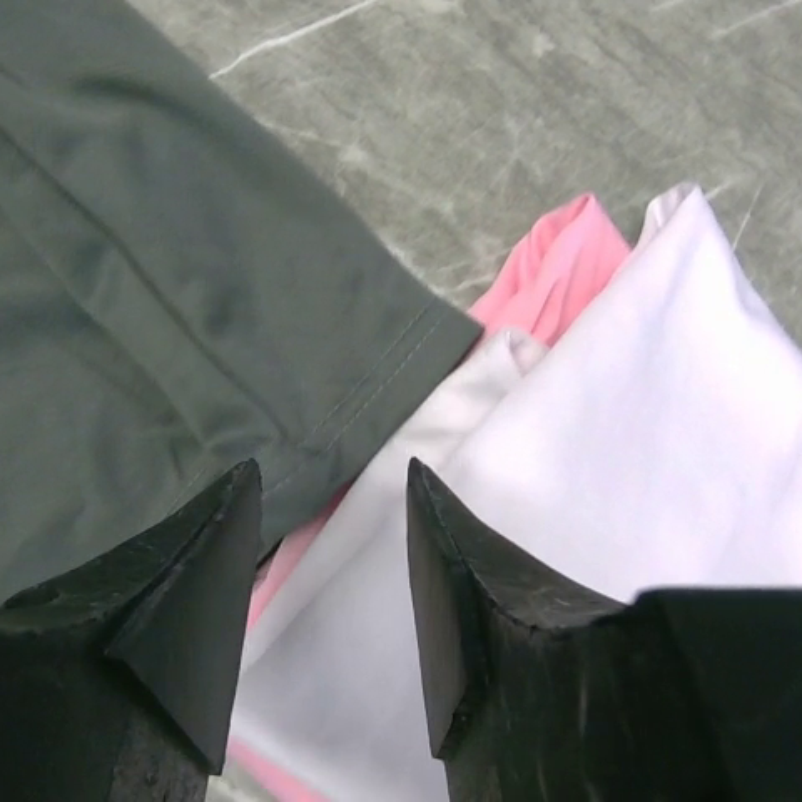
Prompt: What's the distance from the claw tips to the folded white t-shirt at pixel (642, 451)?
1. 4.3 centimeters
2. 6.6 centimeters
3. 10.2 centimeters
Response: 3

